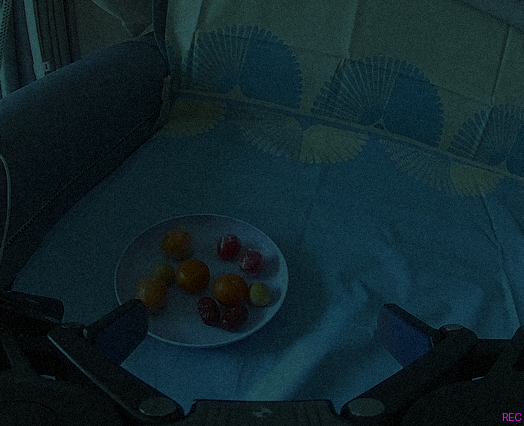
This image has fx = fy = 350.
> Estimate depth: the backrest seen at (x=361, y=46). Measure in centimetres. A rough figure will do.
61 cm
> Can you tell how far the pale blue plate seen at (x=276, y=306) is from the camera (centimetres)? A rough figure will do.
36 cm
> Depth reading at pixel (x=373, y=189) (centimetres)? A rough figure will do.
57 cm
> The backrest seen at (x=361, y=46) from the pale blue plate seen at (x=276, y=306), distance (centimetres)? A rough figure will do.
52 cm
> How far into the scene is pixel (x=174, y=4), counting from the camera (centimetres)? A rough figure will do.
66 cm
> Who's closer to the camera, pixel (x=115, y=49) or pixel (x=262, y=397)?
pixel (x=262, y=397)
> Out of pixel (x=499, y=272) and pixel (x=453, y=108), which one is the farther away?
pixel (x=453, y=108)
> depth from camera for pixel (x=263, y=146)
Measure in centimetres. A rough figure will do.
65 cm
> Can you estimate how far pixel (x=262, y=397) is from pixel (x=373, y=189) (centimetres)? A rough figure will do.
39 cm
